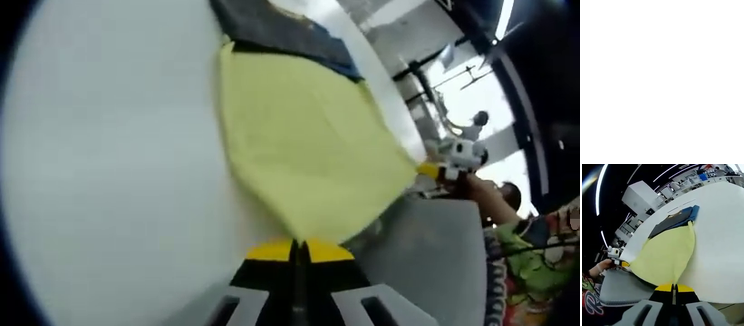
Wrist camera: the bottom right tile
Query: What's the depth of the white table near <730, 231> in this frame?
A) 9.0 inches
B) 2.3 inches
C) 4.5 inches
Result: C)
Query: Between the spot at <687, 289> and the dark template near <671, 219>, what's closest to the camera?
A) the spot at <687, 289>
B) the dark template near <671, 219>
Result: A)
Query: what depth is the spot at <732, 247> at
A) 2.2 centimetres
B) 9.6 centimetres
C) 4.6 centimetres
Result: B)
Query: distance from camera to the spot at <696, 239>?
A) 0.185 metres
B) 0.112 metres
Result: A)
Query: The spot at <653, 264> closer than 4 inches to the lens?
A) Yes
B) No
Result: B)
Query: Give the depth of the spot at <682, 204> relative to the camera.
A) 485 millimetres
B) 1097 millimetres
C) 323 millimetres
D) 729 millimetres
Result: A)
